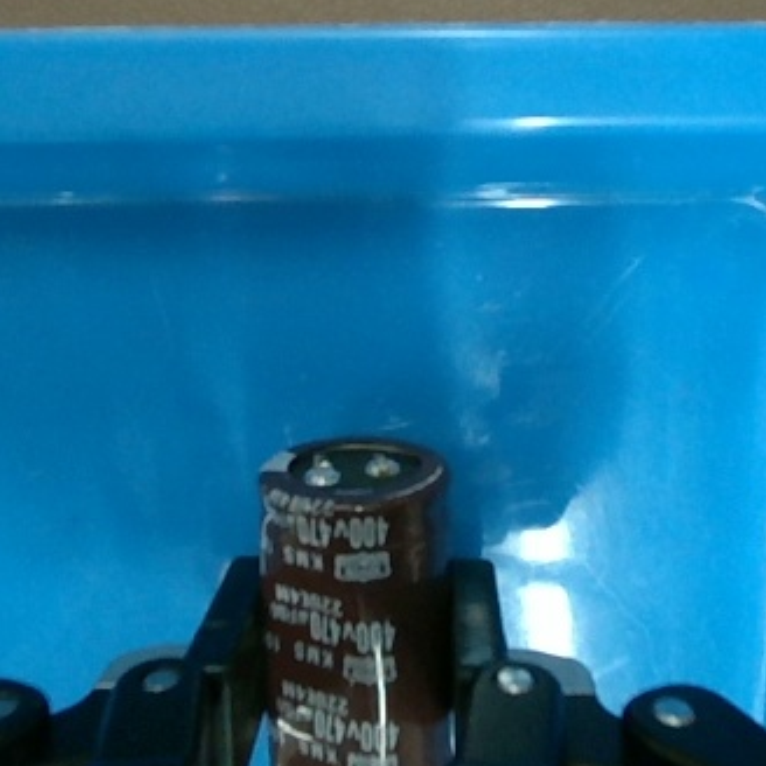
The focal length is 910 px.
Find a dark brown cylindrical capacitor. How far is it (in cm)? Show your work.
Location: (353, 505)
Opposite edges: (266, 649), (448, 645)
Apparent size = √((448 - 266)² + (649 - 645)²) = 182 px
Physical size ≈ 2.7 cm
Depth = focal length × physical size / apparent size = 910 × 2.7 / 182 = 13.5 cm
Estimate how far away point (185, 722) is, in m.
0.108
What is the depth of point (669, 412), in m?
0.158
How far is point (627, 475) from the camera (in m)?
0.160
